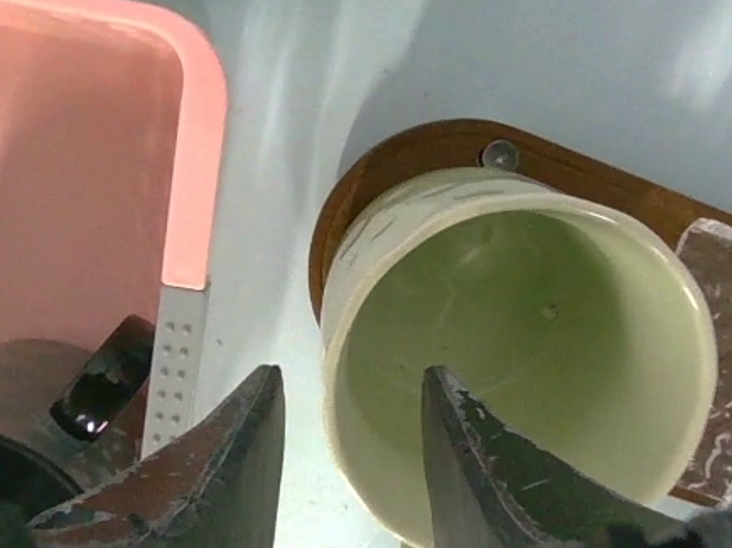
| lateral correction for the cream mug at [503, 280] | right |
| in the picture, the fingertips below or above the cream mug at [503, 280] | below |
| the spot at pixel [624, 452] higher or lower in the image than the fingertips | lower |
